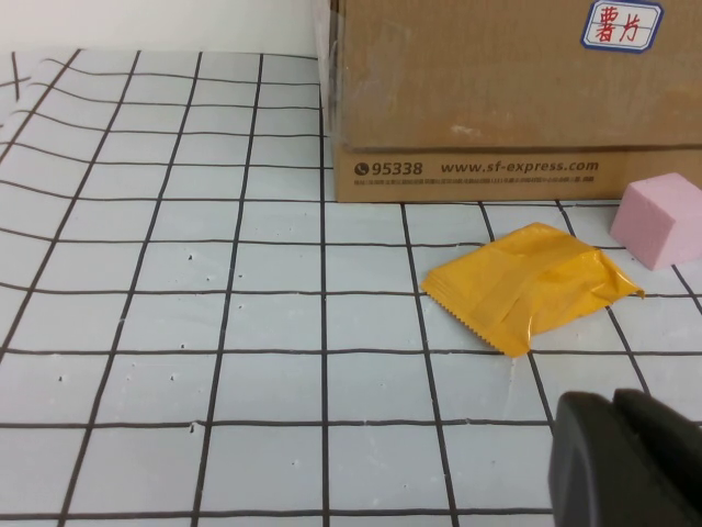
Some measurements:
### Based on this photo, what's the distance between the pink cube at pixel (660, 219) and point (671, 25), in mm? Answer in a sentence.
distance from the pink cube at pixel (660, 219) to point (671, 25) is roughly 97mm

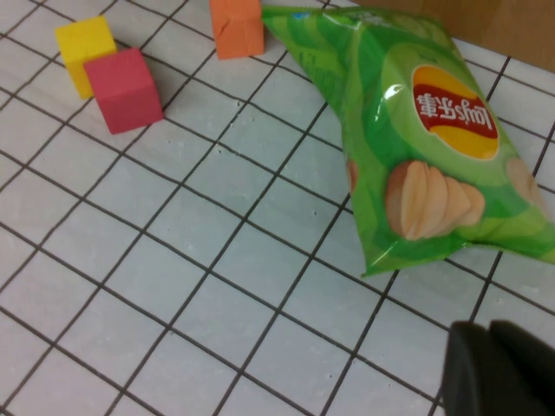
### Based on this photo, what's the distance between the green chips bag at pixel (425, 146) and point (367, 179), in mm? Answer in a sentence.
distance from the green chips bag at pixel (425, 146) to point (367, 179) is roughly 35mm

